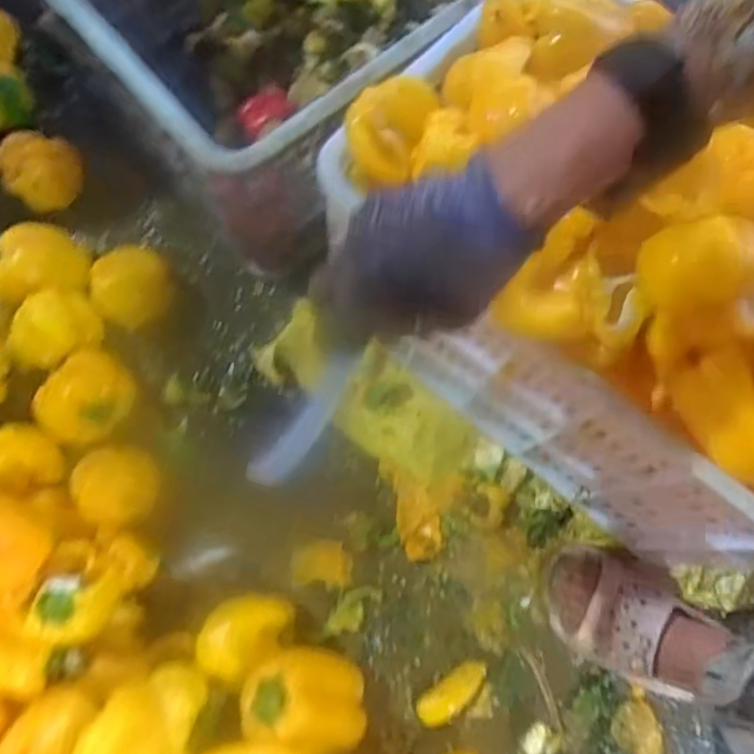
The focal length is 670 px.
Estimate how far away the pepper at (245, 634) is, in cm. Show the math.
Opposite edges: (281, 598), (205, 674)
Physical size ≈ 10.4 cm
Apparent size = sqrt((281 - 205)^2 + (674 - 598)^2) = 107 px
Distance = focal length * physical size / apparent size = 670 * 10.4 / 107 = 65.1 cm
